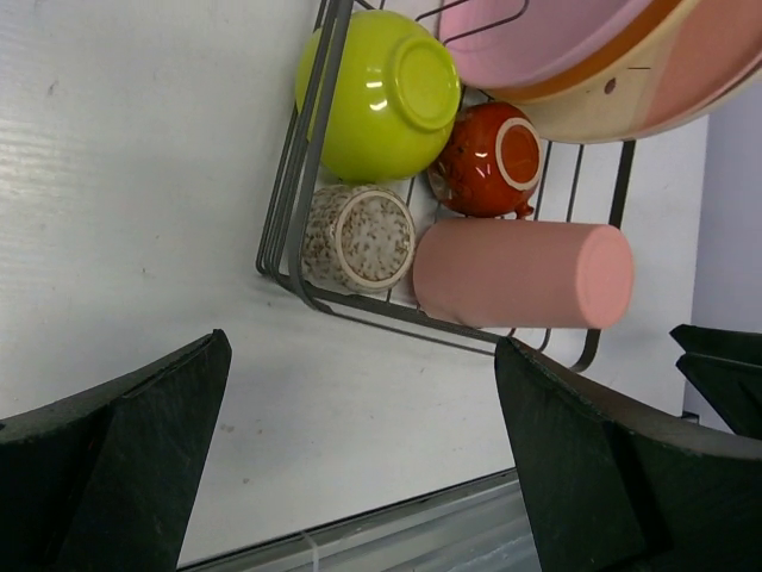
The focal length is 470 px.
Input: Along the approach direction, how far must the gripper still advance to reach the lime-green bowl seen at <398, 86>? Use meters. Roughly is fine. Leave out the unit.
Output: 0.17
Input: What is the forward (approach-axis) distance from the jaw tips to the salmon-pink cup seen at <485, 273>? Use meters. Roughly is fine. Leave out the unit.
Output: 0.11
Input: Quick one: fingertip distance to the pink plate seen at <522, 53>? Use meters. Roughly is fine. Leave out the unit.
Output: 0.24
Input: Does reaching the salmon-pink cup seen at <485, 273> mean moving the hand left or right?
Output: right
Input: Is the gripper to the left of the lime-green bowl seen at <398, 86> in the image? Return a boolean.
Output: True
